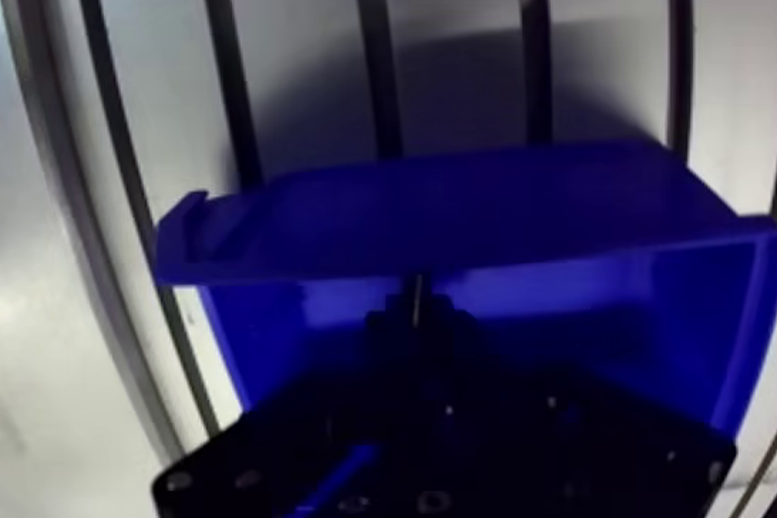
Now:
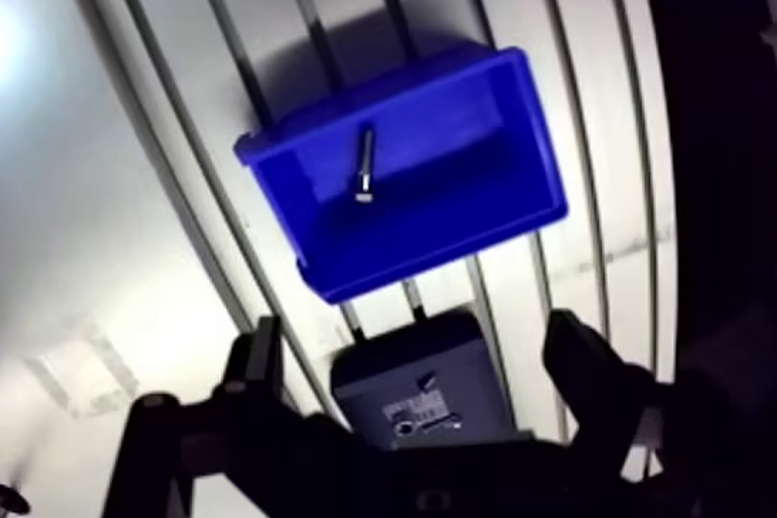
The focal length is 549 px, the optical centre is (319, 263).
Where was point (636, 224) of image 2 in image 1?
[750, 459]
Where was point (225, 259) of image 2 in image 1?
[151, 351]
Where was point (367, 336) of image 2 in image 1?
hidden
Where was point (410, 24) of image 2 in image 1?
[556, 74]
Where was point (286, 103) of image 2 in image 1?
[292, 155]
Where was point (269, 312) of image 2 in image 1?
[202, 432]
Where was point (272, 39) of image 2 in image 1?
[291, 27]
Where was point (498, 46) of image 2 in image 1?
[692, 163]
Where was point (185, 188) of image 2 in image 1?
[107, 236]
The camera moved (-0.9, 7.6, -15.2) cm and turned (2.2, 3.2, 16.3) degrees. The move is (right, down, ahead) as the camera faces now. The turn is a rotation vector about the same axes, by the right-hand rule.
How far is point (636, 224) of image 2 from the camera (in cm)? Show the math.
In image 1: (750, 459)
Lens distortion: too large to triangulate
Depth by eye ≈ 36.9 cm
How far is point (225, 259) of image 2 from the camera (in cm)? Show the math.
In image 1: (151, 351)
Lens distortion: too large to triangulate
Depth by eye ≈ 39.3 cm
